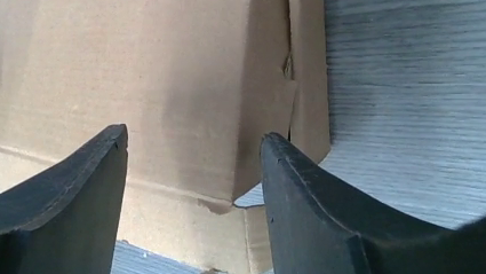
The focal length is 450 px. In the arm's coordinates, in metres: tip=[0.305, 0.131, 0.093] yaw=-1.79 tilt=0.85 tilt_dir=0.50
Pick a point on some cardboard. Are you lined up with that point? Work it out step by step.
Cardboard: pixel (151, 0)
Going straight down, the gripper lands at: (210, 128)
Offset right in the image ≈ -0.039 m
Offset up in the image ≈ 0.041 m
Image right, in the arm's axes = (cos(yaw), sin(yaw)) = (cos(-1.79), sin(-1.79)) = (-0.217, -0.976)
Image up, in the arm's axes = (-sin(yaw), cos(yaw)) = (0.976, -0.217)
Move = offset right · image right + offset up · image up = -0.039 · (-0.217, -0.976) + 0.041 · (0.976, -0.217) = (0.048, 0.029) m
New position = tip + move = (0.305, 0.131) + (0.048, 0.029) = (0.353, 0.160) m
Distance to move = √(0.048² + 0.029²) = 0.056 m
Lined up (within 0.02 m)? 0.056 ≥ 0.02, so no
